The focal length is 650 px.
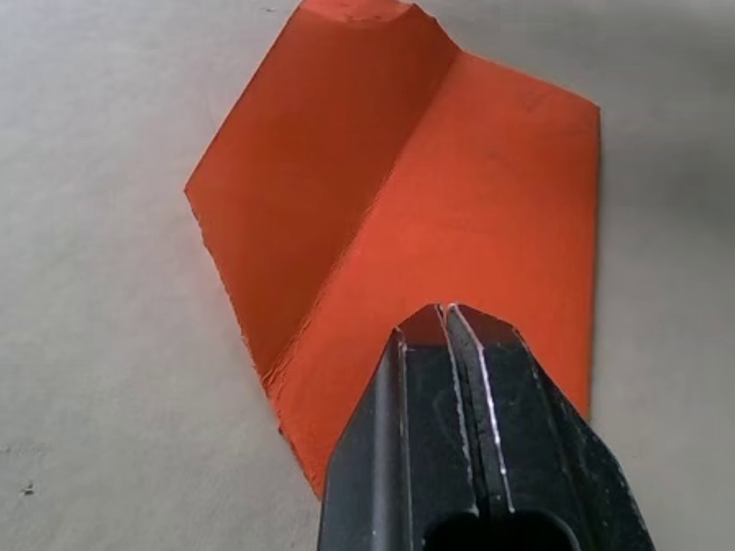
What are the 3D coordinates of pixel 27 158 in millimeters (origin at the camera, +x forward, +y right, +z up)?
(120, -62, 21)

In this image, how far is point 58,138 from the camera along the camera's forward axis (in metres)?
0.124

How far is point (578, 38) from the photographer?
171mm

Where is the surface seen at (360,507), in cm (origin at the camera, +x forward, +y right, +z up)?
(6.3, -0.1, -2.3)

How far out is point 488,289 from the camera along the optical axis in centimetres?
11.2

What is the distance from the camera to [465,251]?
116 millimetres

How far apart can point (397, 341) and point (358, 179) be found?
47 millimetres

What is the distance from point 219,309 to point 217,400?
0.053ft

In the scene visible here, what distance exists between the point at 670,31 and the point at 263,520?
17.1 cm

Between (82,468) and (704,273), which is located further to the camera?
(704,273)

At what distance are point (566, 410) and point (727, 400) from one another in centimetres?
5.4

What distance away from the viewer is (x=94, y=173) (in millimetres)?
120

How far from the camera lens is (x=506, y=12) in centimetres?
17.3

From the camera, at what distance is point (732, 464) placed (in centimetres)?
9.9

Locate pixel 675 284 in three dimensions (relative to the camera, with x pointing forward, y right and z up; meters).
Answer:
(0.122, 0.060, -0.002)

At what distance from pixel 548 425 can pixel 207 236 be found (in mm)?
69

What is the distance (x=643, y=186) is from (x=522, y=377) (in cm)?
8.6

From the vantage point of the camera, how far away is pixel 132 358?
9.9 centimetres

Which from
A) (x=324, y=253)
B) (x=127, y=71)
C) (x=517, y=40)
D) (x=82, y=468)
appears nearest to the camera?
(x=82, y=468)

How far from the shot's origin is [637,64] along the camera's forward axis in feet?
0.548

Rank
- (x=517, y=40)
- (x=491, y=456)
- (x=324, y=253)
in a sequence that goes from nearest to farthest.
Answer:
1. (x=491, y=456)
2. (x=324, y=253)
3. (x=517, y=40)

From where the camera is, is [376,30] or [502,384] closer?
[502,384]

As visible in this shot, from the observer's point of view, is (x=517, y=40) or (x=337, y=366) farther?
(x=517, y=40)
